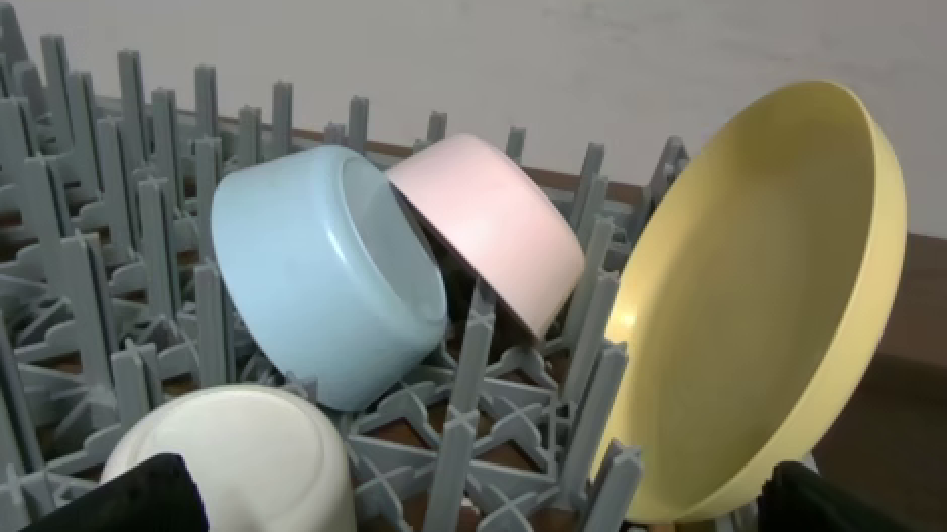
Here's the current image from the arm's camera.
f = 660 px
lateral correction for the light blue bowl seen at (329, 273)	left
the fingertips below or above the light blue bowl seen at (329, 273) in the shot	below
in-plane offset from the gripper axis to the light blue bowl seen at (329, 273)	left: 5.5 cm and down: 3.8 cm
